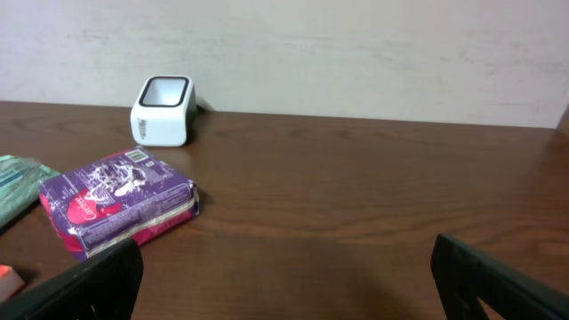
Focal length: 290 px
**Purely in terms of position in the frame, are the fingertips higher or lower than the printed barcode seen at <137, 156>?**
lower

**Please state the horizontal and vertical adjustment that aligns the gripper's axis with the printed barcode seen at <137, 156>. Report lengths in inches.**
7.0 inches left, then 2.8 inches down

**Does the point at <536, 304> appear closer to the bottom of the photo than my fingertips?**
yes

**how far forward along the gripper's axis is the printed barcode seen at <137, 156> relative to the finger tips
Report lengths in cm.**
about 24.7 centimetres

